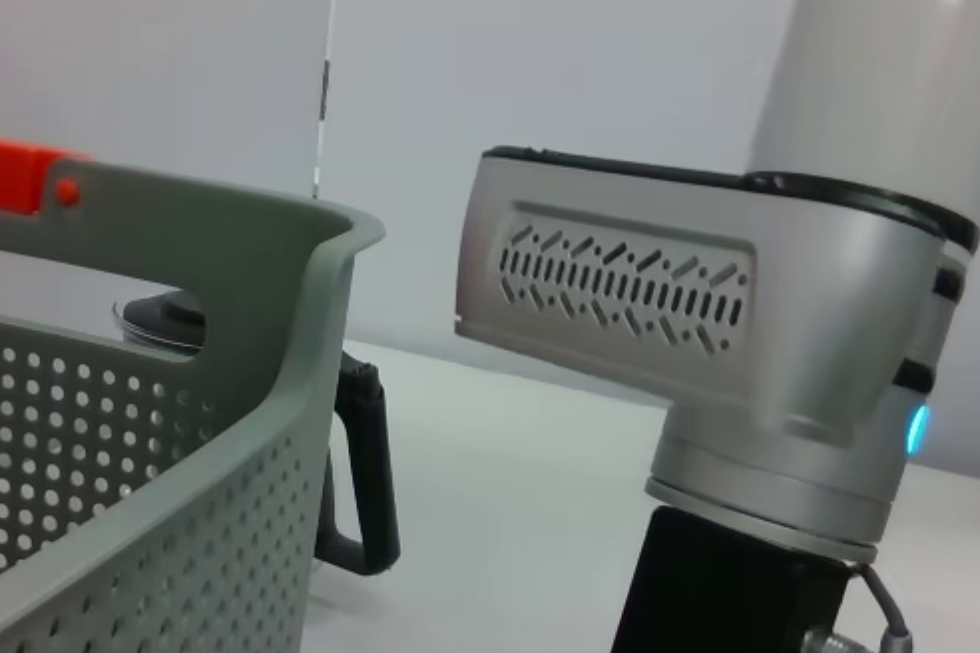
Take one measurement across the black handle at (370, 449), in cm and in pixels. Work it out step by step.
Real size ~ 8.4 cm
Endpoints: (354, 571), (380, 384)
Size in pixels = sqrt((380 - 354)**2 + (571 - 384)**2) = 189 px
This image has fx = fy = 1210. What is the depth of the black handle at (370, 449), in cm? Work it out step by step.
Distance from the camera = focal length * real size / size in pixels = 1210 * 8.4 / 189 = 53.8 cm
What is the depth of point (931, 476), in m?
0.793
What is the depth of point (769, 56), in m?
0.810
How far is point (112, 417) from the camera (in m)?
0.430
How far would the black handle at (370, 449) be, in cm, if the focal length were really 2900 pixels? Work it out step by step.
Distance from the camera = focal length * real size / size in pixels = 2900 * 8.4 / 189 = 128.9 cm
